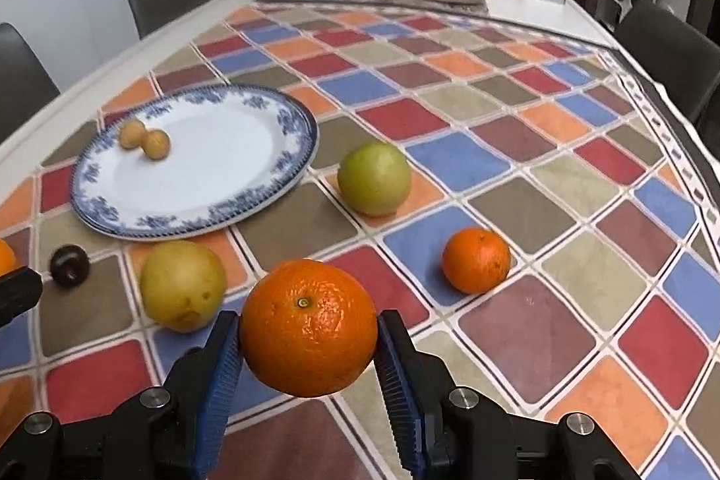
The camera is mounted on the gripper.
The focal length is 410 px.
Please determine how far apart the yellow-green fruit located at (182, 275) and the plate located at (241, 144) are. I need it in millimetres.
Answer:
~175 mm
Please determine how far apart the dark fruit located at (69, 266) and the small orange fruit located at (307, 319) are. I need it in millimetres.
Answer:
~203 mm
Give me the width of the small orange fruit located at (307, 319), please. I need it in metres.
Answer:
~0.037 m
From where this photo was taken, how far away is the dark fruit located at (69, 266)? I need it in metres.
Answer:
~0.231 m
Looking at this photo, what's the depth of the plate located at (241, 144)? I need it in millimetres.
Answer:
~343 mm
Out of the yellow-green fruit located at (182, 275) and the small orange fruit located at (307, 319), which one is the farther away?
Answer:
the yellow-green fruit
